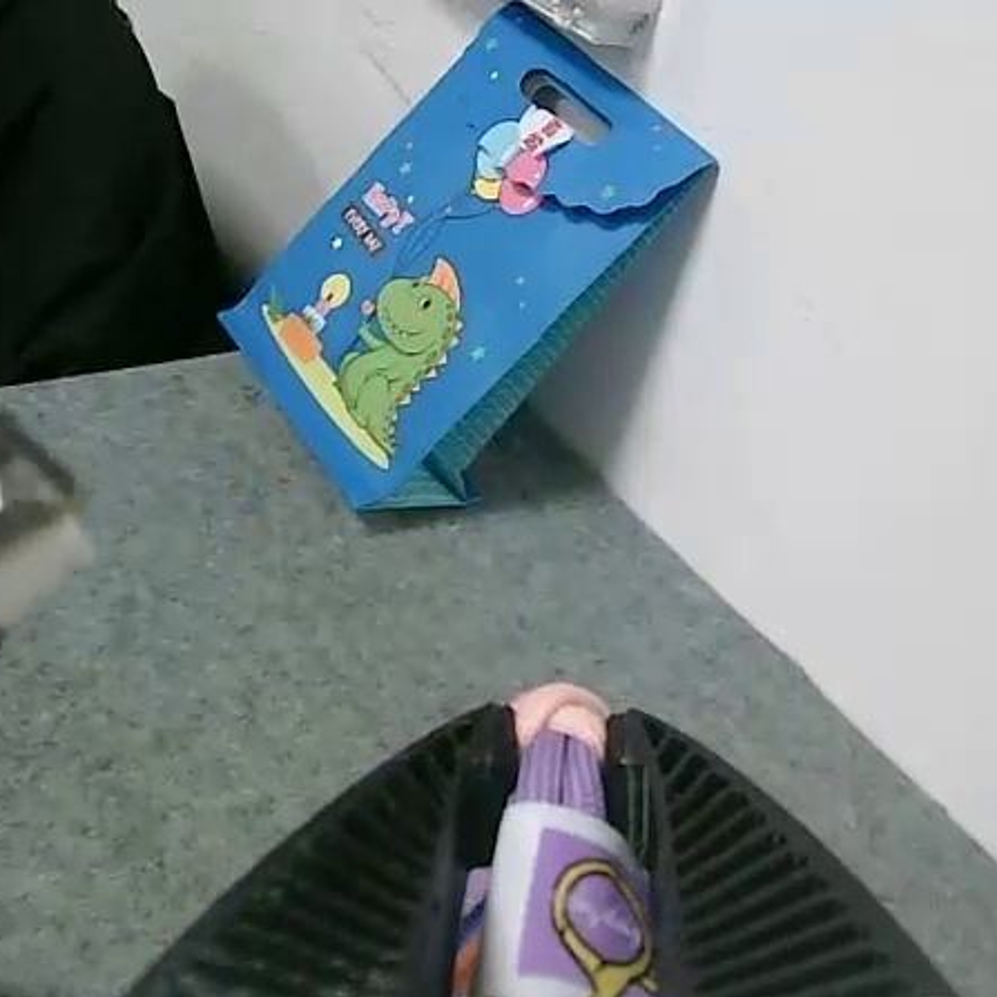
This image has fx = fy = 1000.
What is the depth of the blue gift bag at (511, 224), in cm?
55.9
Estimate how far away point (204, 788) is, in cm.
41.9
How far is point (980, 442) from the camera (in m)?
0.457
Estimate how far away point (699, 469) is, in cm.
58.7
